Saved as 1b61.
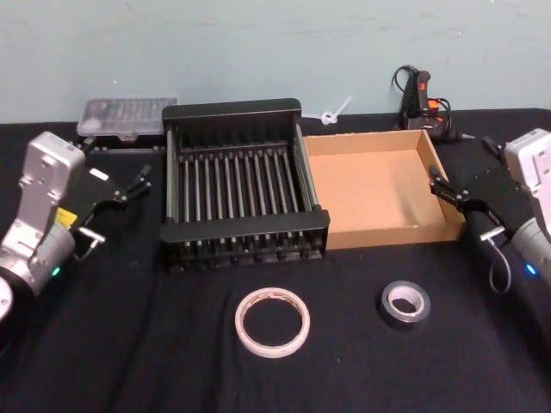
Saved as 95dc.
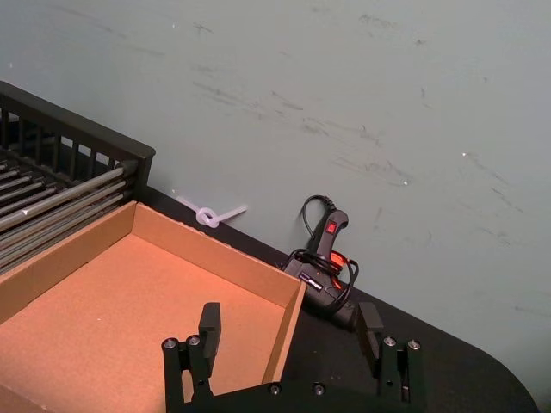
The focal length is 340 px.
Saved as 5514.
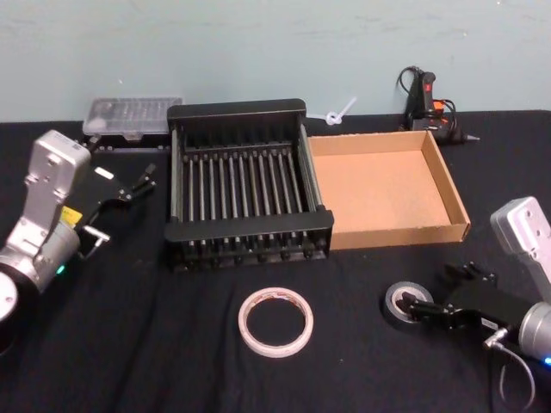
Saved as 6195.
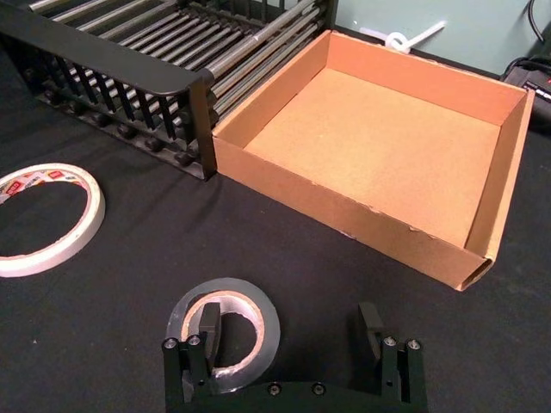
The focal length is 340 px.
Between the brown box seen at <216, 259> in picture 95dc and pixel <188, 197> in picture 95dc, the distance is 14.0 cm.
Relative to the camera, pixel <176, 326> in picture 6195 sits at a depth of 19.2 cm.
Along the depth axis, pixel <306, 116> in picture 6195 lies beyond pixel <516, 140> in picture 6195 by 7.1 cm.
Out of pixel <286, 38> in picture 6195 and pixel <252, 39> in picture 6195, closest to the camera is pixel <252, 39> in picture 6195.
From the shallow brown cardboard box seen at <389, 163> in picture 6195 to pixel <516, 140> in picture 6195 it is 9.3 cm.
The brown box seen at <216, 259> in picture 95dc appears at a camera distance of 35.7 cm.
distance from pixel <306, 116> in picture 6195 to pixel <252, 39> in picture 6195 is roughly 9.0 cm
